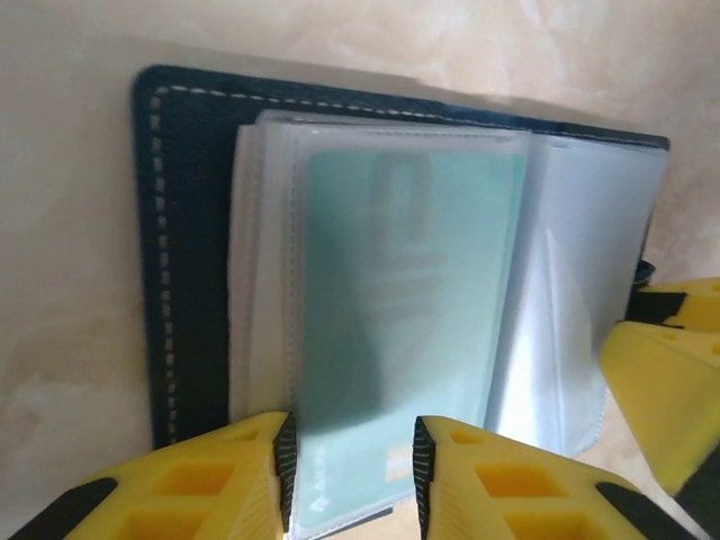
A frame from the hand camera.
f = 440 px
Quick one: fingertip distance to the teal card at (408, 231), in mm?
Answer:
44
